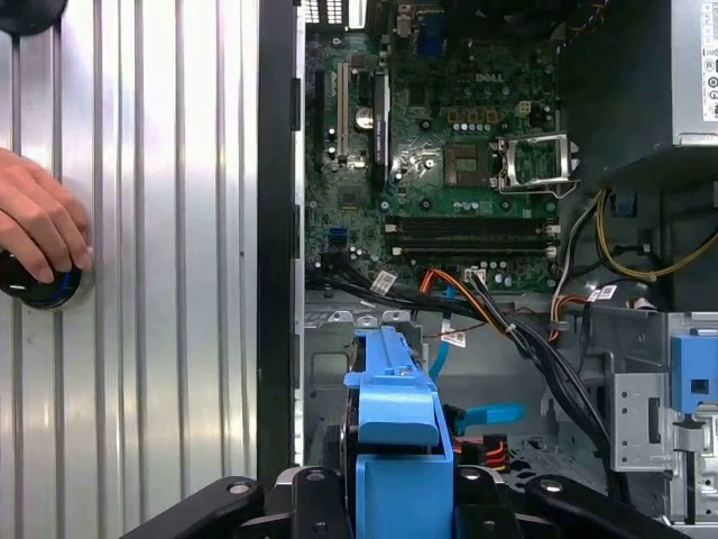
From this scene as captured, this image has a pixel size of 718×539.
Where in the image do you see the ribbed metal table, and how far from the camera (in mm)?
(169, 282), 432 mm

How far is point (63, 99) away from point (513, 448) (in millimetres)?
552

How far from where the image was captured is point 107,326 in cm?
43.0

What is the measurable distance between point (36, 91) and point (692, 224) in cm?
63.9

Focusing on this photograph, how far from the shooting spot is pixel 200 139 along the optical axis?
0.436 m

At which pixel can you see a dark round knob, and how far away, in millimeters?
(34, 290), 383 millimeters

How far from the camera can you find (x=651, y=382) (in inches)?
10.77

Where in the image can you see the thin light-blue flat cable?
(490,414)

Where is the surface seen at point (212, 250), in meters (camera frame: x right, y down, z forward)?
(-0.140, -0.023, 0.434)

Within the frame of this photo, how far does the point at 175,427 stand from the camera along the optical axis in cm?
43.0

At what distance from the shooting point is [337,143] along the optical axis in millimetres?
411

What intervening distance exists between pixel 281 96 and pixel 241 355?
0.263m

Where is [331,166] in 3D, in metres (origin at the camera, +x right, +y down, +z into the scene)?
(-0.023, -0.101, 0.417)

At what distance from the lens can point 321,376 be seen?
1.408ft

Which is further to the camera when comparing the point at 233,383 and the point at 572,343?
the point at 233,383

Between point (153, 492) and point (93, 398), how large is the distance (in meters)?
0.108

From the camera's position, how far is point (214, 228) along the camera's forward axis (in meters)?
0.435

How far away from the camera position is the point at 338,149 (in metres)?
0.405

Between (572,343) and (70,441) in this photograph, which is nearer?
(572,343)
